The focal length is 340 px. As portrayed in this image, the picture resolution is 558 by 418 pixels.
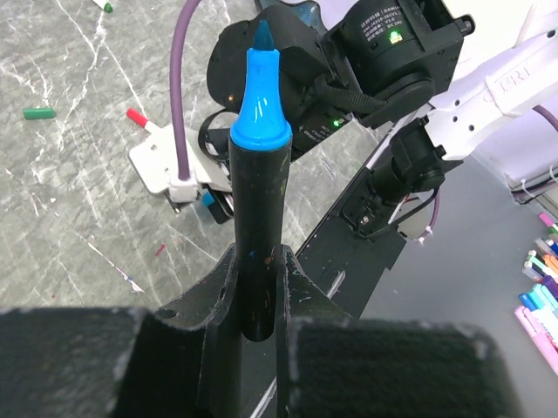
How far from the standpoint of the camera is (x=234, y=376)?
99 mm

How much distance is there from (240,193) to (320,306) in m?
0.04

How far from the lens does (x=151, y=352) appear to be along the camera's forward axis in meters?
0.04

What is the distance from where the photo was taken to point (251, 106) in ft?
0.26

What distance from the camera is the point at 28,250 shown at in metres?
0.35

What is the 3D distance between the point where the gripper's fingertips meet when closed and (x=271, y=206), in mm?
61

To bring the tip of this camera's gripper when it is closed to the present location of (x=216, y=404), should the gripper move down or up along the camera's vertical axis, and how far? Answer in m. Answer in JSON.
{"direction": "down", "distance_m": 0.025}

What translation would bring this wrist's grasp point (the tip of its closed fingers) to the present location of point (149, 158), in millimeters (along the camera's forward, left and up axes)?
(95, 86, 55)

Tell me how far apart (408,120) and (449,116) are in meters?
0.29

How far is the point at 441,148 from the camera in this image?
0.41 m

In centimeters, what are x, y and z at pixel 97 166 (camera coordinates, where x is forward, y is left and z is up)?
(41.5, 22.1, 5.4)

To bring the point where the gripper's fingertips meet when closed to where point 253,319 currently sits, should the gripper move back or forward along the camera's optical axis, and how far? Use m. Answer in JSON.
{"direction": "back", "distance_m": 0.034}

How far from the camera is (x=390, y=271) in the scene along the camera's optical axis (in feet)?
1.66

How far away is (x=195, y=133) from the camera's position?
0.991ft

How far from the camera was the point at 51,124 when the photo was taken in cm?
41.6

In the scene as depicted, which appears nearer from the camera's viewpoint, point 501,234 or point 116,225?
point 116,225

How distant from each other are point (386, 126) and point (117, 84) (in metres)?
0.46

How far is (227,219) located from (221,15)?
475 mm

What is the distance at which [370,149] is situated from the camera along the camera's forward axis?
1.983 ft

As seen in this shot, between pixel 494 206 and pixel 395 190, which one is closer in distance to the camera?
pixel 395 190

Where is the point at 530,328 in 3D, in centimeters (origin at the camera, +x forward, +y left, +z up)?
(55.1, -41.3, -19.2)

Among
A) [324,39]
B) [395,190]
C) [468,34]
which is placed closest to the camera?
[468,34]

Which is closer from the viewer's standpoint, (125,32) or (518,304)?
(125,32)

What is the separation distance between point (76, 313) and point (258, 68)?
0.210 feet

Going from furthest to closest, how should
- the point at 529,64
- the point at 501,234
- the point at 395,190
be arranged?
the point at 501,234 → the point at 395,190 → the point at 529,64

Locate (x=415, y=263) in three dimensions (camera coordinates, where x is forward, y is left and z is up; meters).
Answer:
(0.528, -0.214, -0.081)

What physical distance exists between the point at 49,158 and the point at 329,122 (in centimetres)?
33.6
